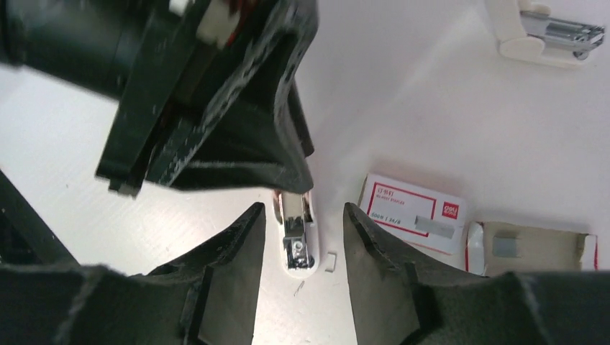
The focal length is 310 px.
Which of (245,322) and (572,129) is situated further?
(572,129)

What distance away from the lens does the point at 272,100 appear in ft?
0.32

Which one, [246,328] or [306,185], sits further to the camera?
[306,185]

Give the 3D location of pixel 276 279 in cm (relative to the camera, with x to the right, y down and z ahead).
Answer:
(-2.2, 7.6, 22.0)

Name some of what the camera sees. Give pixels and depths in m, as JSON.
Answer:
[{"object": "loose staple", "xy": [331, 261], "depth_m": 0.219}, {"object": "metal staple channel", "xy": [297, 238], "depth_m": 0.216}]

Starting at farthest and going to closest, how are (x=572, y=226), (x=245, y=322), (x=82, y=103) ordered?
(x=82, y=103) > (x=572, y=226) > (x=245, y=322)

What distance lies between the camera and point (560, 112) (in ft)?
0.71

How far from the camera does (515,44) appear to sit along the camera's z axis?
8.16 inches

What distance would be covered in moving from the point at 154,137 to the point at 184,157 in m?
0.01

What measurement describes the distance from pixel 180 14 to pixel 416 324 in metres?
0.08

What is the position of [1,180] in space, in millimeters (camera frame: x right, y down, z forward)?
(-242, 6, 243)

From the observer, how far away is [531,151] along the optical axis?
0.709 feet

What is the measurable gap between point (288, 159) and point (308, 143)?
0.04m

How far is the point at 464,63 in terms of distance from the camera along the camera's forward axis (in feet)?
0.74

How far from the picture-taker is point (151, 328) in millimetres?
44

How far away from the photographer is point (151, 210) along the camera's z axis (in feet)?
0.76

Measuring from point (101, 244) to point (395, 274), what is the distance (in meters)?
0.24

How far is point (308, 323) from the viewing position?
0.22 metres
